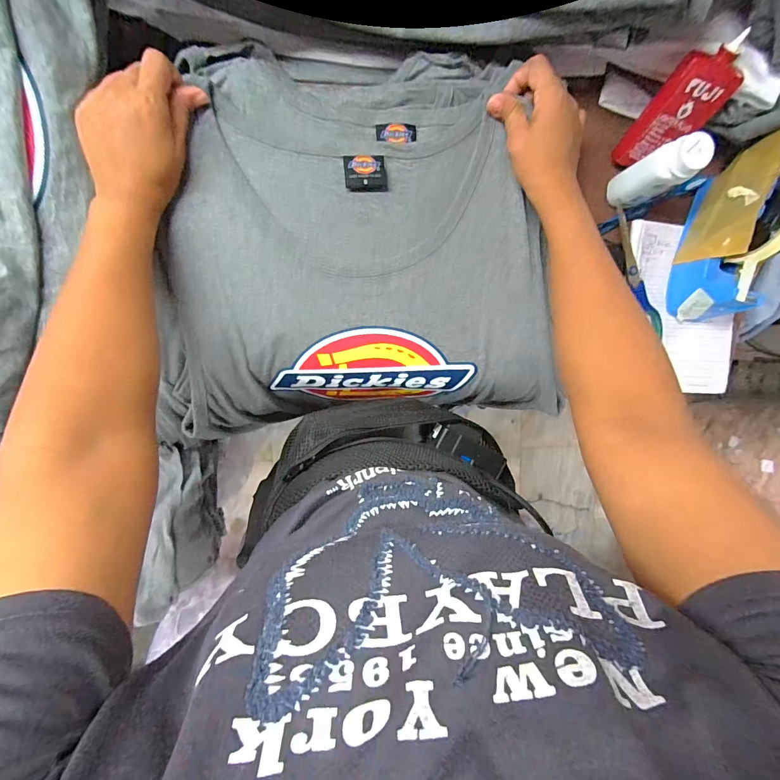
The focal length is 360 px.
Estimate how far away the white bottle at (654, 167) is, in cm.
38.0
